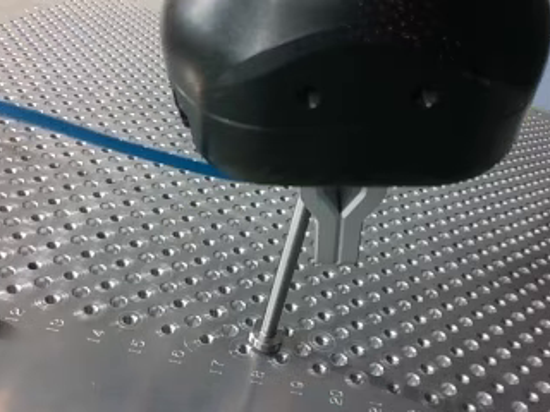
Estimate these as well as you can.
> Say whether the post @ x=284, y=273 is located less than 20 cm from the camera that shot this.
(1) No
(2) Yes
1
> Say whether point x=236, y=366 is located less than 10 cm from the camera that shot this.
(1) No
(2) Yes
1
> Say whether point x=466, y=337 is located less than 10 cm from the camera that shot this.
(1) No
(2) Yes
1
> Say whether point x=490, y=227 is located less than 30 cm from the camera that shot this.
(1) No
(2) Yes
1
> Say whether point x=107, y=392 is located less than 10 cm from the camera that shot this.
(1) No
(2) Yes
1
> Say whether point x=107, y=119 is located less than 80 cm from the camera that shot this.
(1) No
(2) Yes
2
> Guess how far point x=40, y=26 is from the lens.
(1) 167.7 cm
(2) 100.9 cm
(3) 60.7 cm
3
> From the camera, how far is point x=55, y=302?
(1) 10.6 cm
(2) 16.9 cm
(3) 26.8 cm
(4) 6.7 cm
3
